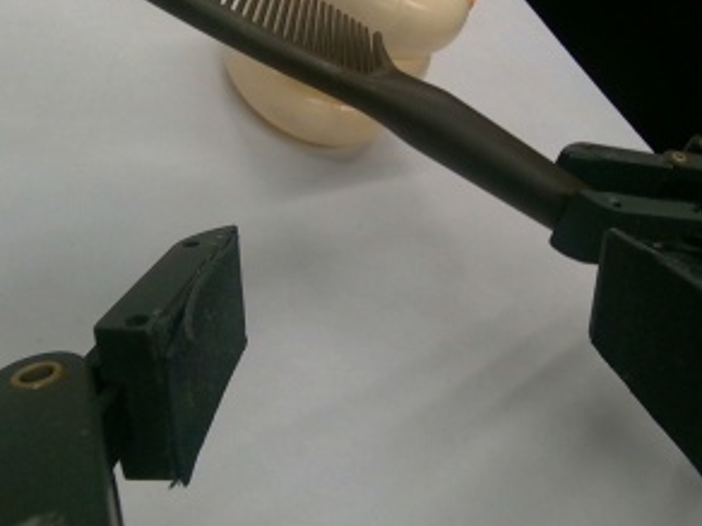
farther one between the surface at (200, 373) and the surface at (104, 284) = The surface at (104, 284).
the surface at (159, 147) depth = 237 mm.
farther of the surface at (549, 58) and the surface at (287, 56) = The surface at (549, 58).
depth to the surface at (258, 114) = 274 mm.
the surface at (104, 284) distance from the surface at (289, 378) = 78 mm.
